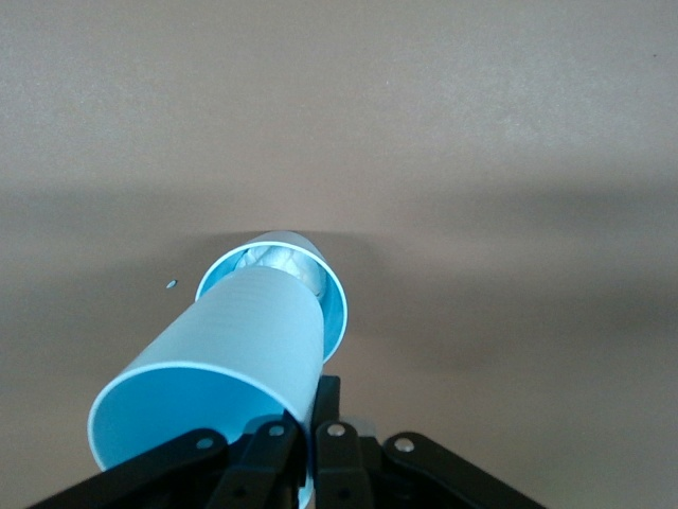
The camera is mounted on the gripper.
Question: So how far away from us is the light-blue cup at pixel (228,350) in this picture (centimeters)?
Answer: 11.9 centimeters

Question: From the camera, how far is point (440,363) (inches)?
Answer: 12.2 inches

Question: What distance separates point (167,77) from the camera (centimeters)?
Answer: 24.9 centimeters

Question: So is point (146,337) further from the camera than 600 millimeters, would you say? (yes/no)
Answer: no

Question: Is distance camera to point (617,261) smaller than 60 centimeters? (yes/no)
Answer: yes

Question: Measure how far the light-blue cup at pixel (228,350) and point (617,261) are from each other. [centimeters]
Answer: 29.6 centimeters

